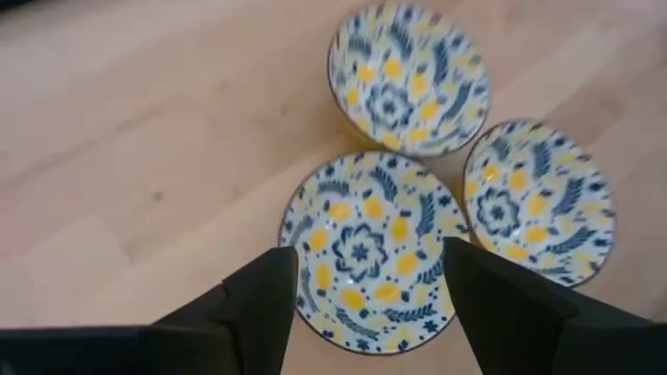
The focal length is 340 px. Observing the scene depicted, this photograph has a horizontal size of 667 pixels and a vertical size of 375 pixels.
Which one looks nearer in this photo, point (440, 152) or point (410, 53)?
point (440, 152)

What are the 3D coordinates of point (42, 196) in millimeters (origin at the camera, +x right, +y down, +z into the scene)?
(-203, 4, 230)

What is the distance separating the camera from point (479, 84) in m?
0.250

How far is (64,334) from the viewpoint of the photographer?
0.036 metres

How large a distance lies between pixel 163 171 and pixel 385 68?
0.629 ft

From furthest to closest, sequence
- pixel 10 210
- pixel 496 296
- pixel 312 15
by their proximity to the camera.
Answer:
pixel 312 15, pixel 10 210, pixel 496 296

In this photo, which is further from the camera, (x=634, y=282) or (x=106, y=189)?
(x=634, y=282)

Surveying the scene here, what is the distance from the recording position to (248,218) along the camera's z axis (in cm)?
25.3

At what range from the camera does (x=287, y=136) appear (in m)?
0.270

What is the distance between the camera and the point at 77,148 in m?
0.239

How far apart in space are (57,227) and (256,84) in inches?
6.85

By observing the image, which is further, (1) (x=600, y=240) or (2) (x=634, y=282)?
(2) (x=634, y=282)

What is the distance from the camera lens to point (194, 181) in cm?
25.0

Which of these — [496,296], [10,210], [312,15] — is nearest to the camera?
[496,296]

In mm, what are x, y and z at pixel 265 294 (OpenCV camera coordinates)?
(-16, 23, 75)

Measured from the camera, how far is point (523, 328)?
67 millimetres

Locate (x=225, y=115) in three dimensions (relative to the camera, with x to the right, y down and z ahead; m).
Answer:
(-0.087, -0.060, 0.264)

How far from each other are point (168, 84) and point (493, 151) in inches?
10.14

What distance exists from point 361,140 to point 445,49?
3.79 inches

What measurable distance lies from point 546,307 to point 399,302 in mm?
180

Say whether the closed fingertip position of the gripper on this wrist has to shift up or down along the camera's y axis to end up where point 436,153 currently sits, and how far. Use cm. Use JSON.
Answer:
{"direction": "up", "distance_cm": 4.5}

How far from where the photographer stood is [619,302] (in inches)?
11.89

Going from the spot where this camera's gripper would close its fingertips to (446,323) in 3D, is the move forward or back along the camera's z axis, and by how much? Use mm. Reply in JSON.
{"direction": "forward", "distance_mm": 113}

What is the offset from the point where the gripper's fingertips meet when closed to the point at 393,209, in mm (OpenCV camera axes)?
(31, -5, 137)

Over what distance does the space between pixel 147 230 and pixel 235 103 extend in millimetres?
115

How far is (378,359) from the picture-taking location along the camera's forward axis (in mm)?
254

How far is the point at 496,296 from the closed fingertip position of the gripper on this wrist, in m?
0.043
